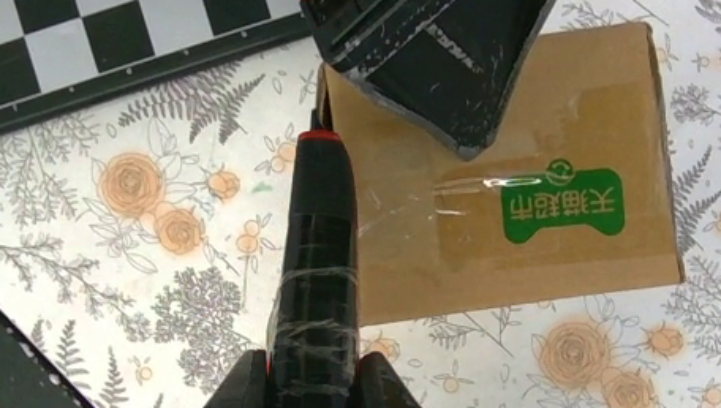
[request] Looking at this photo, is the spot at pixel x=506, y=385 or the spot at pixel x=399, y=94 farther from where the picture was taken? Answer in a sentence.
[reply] That would be the spot at pixel x=506, y=385.
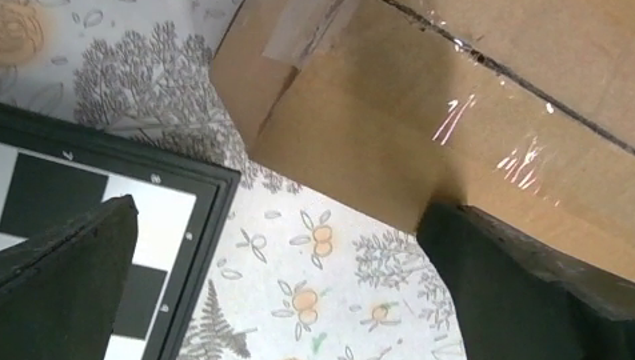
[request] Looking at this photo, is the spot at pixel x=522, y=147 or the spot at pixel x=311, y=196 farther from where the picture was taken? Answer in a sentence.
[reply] That would be the spot at pixel x=311, y=196.
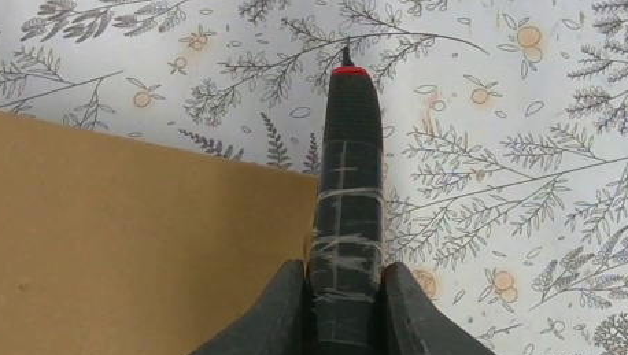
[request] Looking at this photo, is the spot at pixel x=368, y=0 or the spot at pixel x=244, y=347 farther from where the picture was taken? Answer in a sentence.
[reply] That would be the spot at pixel x=368, y=0.
